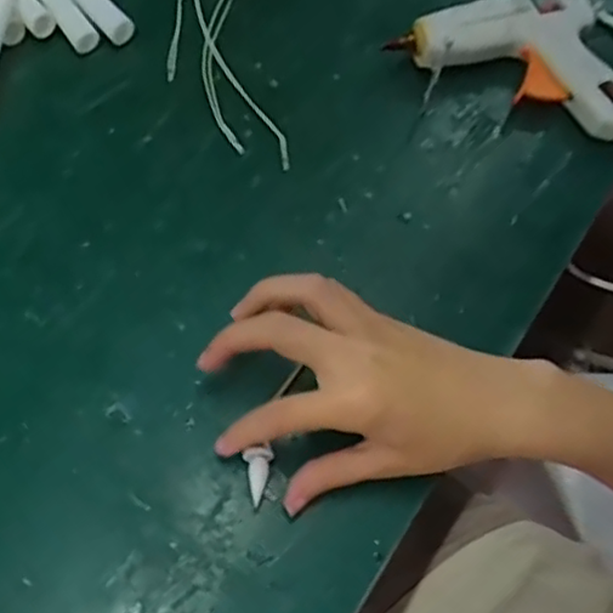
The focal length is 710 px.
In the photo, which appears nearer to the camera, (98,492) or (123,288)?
(98,492)

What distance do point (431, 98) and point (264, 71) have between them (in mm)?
104

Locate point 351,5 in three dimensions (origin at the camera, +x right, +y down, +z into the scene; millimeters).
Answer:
(28, -193, 480)

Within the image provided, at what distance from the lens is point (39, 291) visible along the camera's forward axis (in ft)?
1.24

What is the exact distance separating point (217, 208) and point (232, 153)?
4.0 cm

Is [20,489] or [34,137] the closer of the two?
[20,489]

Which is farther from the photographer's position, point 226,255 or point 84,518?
point 226,255

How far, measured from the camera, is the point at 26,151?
0.41 meters

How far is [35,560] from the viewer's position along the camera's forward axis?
320 millimetres

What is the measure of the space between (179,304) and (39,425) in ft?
0.32

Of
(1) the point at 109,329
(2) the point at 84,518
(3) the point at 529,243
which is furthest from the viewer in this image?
(3) the point at 529,243

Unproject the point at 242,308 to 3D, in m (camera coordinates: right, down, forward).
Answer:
(-0.030, 0.001, 0.335)

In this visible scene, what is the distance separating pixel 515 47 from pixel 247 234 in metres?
0.20

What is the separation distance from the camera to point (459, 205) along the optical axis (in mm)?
415

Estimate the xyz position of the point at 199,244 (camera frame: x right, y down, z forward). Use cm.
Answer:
(-6.0, -3.4, 39.7)

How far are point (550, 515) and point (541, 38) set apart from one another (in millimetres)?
456

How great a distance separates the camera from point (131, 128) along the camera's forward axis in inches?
16.78

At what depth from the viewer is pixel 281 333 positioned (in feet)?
1.05

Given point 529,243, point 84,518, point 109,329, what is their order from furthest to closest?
point 529,243, point 109,329, point 84,518

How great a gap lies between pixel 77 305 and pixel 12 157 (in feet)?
0.34

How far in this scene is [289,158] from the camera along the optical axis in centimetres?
42.4

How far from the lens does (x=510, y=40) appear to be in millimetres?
443

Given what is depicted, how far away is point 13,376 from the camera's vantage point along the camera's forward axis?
35.7cm
